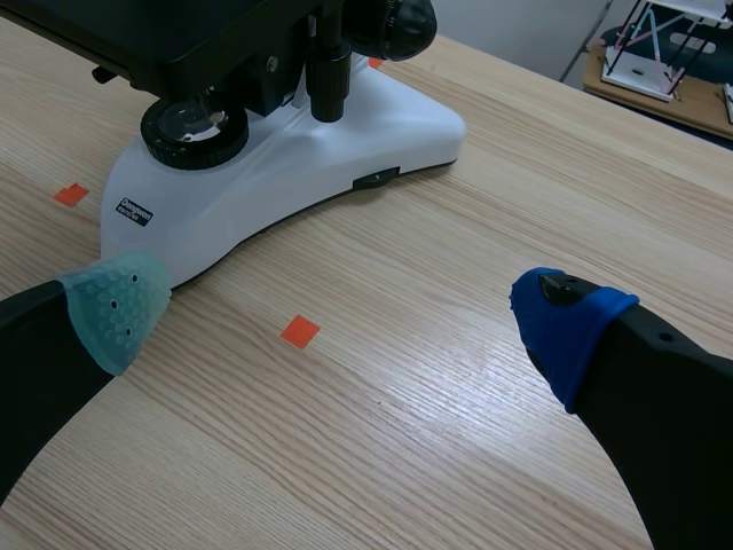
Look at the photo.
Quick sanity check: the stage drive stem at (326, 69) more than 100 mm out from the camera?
Yes.
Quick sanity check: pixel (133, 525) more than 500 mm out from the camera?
No.
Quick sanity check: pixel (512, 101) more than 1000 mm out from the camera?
No.
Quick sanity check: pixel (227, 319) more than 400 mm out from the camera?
No.
